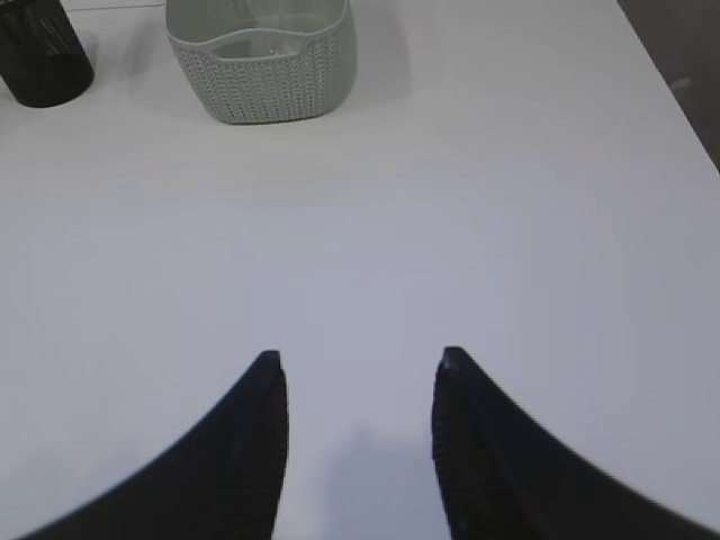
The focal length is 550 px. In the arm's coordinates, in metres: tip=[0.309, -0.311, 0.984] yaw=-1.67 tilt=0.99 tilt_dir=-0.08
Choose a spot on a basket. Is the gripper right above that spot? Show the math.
Basket: pixel (264, 84)
Where the gripper would land: (362, 508)
Gap right in the picture ≈ -0.077 m
Gap up in the picture ≈ 0.322 m
Picture right, in the arm's axes = (cos(yaw), sin(yaw)) = (cos(-1.67), sin(-1.67)) = (-0.099, -0.995)
Picture up, in the arm's axes = (-sin(yaw), cos(yaw)) = (0.995, -0.099)
Move = gap right × picture right + gap up × picture up = -0.077 × (-0.099, -0.995) + 0.322 × (0.995, -0.099) = (0.328, 0.045) m
Goal = tip + move = (0.309, -0.311) + (0.328, 0.045) = (0.637, -0.266) m
Distance to move = √(0.328² + 0.045²) = 0.331 m
Lined up (within 0.02 m)? 0.331 ≥ 0.02, so no
